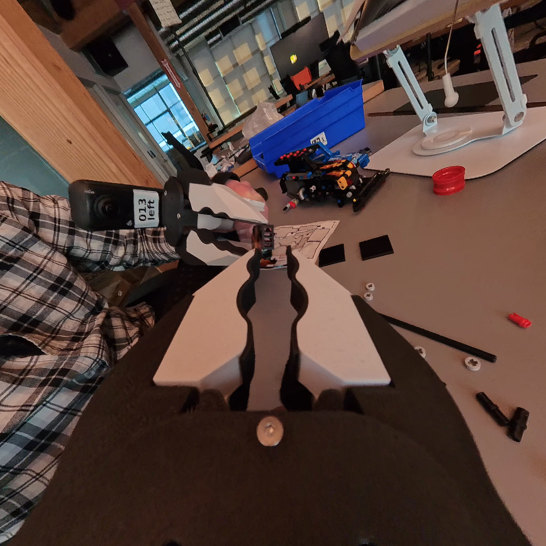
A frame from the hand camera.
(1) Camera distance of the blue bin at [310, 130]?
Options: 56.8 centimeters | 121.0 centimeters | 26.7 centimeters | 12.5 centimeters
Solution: 56.8 centimeters
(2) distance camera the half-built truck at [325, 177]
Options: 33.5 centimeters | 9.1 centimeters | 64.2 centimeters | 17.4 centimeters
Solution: 33.5 centimeters
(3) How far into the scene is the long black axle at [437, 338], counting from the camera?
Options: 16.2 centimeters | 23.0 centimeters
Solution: 16.2 centimeters
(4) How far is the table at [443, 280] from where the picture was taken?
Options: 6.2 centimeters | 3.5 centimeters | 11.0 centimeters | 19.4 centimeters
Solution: 19.4 centimeters
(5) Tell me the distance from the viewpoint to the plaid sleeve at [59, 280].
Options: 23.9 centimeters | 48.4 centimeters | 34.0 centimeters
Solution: 34.0 centimeters
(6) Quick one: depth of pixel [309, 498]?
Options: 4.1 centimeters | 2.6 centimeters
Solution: 4.1 centimeters
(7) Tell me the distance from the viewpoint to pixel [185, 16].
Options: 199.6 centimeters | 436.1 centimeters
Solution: 436.1 centimeters
